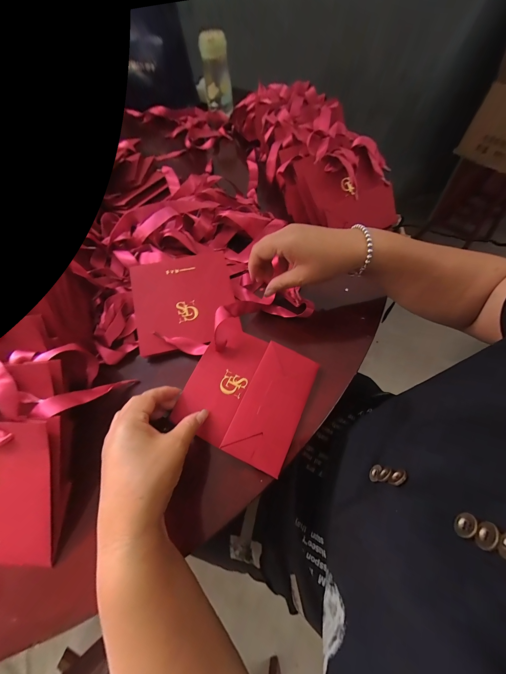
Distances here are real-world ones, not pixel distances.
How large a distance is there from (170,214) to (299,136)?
287mm

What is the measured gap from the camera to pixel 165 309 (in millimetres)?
334

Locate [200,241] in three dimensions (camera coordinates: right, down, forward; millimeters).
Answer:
(-88, -160, 399)

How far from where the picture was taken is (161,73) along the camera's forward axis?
0.635 meters

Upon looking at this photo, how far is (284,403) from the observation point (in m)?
0.279

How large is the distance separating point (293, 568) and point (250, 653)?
0.787 meters

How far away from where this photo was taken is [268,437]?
10.43 inches

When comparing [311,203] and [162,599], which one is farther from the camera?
[311,203]

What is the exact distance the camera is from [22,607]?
8.42 inches

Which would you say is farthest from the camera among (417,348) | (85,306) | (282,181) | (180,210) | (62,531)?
(417,348)

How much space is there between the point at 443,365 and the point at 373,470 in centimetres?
128.8

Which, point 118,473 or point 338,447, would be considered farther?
point 338,447

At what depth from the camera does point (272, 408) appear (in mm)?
275

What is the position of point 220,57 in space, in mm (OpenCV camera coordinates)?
(-78, -683, 581)

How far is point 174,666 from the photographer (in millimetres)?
151

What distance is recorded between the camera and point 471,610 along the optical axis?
0.126 m

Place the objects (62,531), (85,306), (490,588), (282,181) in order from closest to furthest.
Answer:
(490,588)
(62,531)
(85,306)
(282,181)

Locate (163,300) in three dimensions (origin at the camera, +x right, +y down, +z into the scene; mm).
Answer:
(-126, -52, 335)

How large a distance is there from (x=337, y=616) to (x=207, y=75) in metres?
1.043

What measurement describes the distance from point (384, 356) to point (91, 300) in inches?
53.23

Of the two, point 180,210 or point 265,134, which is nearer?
point 180,210

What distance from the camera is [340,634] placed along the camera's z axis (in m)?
0.181

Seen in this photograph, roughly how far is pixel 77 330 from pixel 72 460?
157 mm
